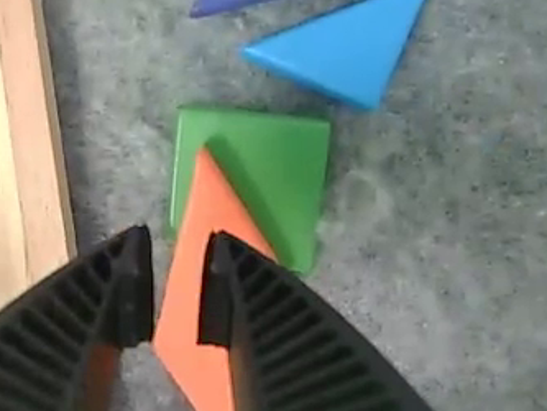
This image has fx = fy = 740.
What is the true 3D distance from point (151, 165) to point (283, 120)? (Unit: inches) 1.4in
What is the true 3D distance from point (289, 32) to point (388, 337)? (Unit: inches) 3.1in
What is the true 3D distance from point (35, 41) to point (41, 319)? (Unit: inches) 3.5in
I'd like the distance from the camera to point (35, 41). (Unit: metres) 0.169m
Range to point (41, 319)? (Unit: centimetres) 10.2cm
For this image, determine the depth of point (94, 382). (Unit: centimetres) 10.1cm
